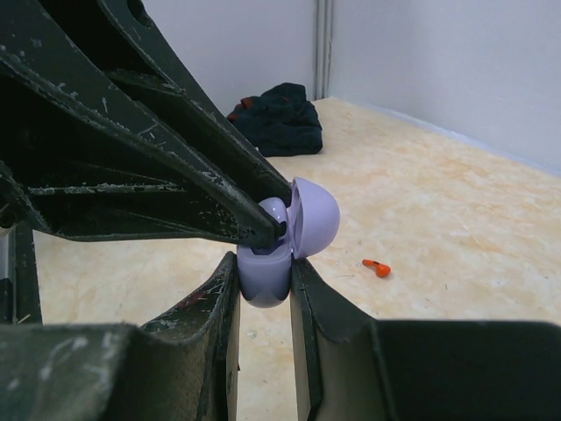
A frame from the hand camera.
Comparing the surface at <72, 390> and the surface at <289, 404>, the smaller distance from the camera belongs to the surface at <72, 390>.
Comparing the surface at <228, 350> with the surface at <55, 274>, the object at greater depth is the surface at <55, 274>.
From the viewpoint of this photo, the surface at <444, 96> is 670 millimetres away.
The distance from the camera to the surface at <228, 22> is 735 millimetres.
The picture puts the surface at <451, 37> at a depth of 619 millimetres.
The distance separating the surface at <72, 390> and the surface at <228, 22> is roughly 830 millimetres.
